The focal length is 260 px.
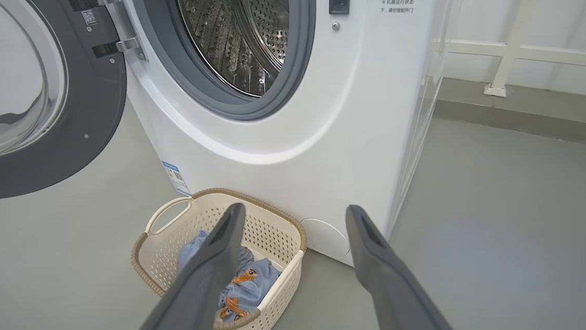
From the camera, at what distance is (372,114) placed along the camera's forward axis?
290 mm

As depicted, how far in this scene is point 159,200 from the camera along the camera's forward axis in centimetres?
71.4

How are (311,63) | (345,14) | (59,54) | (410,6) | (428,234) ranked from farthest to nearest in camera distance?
(428,234), (59,54), (311,63), (345,14), (410,6)

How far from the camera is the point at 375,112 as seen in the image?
0.287 metres

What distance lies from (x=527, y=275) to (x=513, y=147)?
468 millimetres

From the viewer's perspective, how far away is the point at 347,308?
1.454 ft

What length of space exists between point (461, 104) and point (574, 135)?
12.81 inches

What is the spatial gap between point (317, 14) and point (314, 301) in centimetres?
44.2

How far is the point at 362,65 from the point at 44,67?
1.537 ft

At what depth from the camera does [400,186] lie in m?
0.361

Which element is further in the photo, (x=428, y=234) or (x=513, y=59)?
(x=513, y=59)

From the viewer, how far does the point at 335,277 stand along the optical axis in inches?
19.31

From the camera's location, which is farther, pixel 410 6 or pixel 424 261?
pixel 424 261

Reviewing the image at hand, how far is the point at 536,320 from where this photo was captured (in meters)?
0.400

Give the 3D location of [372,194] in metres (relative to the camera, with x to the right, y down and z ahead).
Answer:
(0.109, 0.041, 0.355)

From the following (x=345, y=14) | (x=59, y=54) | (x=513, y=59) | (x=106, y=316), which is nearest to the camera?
(x=345, y=14)

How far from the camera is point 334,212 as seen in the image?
1.367ft

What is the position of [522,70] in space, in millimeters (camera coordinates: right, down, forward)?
(815, -335, 909)

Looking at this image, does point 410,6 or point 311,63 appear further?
point 311,63

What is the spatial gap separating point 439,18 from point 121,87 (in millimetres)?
496

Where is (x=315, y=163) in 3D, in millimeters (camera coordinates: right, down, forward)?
(33, -1, 376)

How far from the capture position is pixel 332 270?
0.504 m

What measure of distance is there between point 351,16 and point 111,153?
1.020 m
